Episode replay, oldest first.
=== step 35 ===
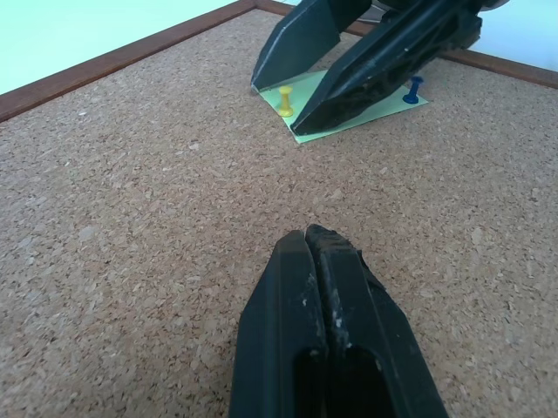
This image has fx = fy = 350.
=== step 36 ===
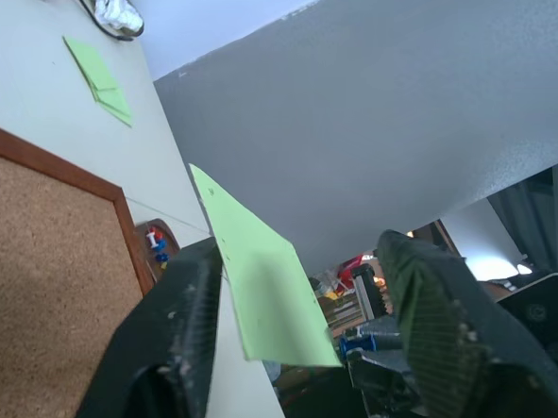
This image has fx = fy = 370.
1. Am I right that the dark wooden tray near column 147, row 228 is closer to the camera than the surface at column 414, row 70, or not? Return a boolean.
true
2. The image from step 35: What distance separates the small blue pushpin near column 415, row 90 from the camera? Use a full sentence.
The depth of the small blue pushpin near column 415, row 90 is 17.0 cm.
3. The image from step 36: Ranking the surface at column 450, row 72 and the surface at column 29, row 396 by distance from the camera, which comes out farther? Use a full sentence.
Of the surface at column 450, row 72 and the surface at column 29, row 396, the more distant from the viewpoint is the surface at column 450, row 72.
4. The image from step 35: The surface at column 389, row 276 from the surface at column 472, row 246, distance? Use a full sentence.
Measured point to point, the surface at column 389, row 276 and the surface at column 472, row 246 are 3.3 cm apart.
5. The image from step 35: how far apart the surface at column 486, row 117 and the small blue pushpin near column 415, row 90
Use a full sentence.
The straight-line distance between the surface at column 486, row 117 and the small blue pushpin near column 415, row 90 is 3.7 cm.
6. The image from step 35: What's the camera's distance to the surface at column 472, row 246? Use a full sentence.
Along the camera's viewing axis, the surface at column 472, row 246 is 11.2 cm out.
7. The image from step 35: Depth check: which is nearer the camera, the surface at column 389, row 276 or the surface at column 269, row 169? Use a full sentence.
Weighing the surface at column 389, row 276 against the surface at column 269, row 169 for camera distance, the nearer is the surface at column 389, row 276.
